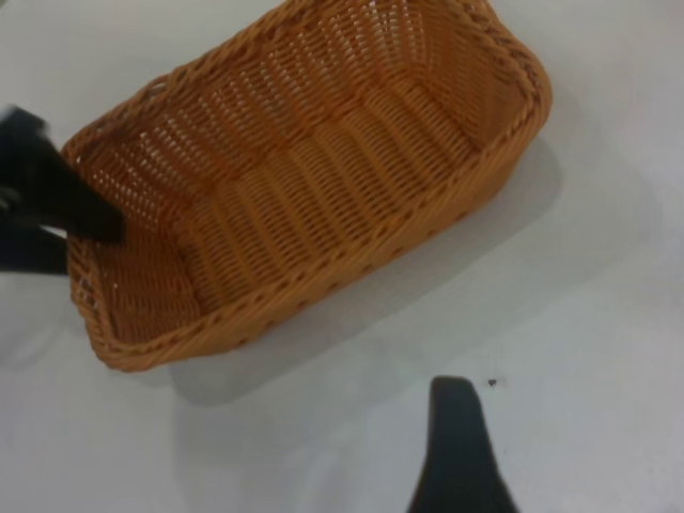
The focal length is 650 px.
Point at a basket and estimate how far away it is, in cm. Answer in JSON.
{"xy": [310, 182], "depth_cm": 45.2}
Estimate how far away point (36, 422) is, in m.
0.458
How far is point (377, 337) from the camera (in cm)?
40.0
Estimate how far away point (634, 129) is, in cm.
40.5
